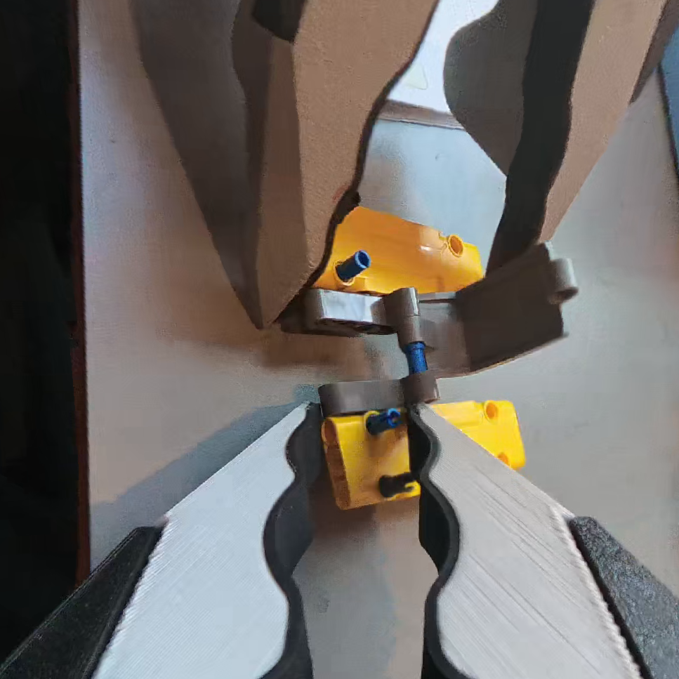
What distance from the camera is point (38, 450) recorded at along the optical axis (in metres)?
0.290

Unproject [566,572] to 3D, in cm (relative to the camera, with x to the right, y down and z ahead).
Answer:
(3.4, 3.5, 7.8)

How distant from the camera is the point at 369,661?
0.137m

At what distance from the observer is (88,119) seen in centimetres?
15.6

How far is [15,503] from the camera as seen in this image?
0.229 meters

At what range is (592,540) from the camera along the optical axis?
0.085m

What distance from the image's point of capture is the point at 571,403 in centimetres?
20.7

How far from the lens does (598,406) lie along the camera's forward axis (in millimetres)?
213

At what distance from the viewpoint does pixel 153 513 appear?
0.421 feet

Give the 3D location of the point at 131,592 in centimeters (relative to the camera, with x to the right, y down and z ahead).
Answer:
(-3.0, 3.7, 7.7)

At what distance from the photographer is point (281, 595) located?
7.5cm
